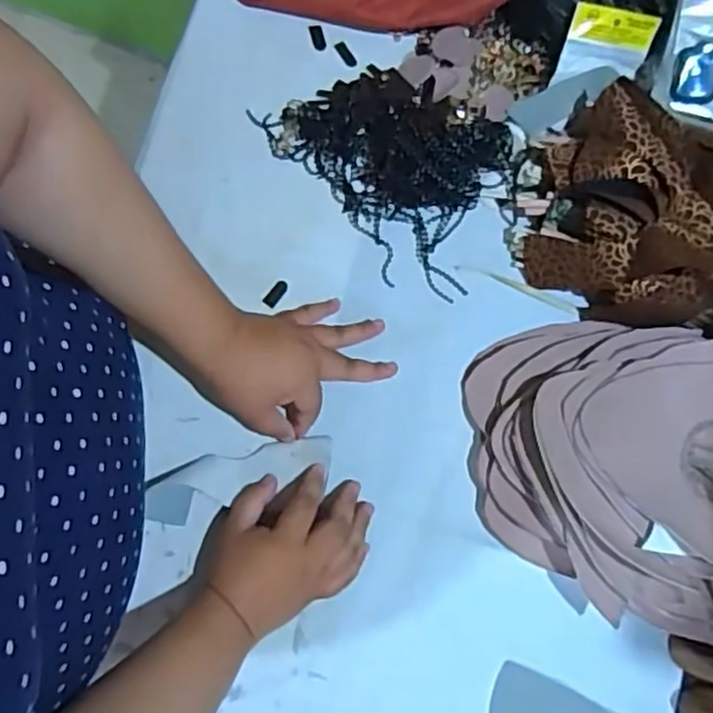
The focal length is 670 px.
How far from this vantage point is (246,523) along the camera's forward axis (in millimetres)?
561

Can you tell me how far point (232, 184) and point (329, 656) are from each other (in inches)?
16.98

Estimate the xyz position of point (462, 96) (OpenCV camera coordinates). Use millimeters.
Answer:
(100, -252, 639)

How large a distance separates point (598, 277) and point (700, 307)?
9.0 cm

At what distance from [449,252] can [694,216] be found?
203mm

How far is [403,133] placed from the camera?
0.63m

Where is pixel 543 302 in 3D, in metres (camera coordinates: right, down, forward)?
(0.170, -0.055, 0.651)

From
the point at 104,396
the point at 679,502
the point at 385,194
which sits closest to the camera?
the point at 104,396

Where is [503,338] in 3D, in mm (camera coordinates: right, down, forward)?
(131, -21, 638)

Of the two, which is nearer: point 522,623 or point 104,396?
point 104,396

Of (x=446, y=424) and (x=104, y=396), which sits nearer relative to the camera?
(x=104, y=396)

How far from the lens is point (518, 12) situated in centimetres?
64.0

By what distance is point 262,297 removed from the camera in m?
0.63

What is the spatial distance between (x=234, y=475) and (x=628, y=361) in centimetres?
35.5

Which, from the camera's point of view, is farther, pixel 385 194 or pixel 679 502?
pixel 385 194

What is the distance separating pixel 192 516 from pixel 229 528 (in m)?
0.05

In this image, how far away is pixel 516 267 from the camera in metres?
0.65

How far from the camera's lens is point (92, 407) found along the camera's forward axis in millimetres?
410

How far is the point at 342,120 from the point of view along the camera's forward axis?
2.069 ft

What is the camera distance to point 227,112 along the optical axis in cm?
62.5

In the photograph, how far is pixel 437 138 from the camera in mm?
623

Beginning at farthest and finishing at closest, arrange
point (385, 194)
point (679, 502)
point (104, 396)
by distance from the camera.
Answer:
point (385, 194)
point (679, 502)
point (104, 396)

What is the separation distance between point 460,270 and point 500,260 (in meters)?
0.04
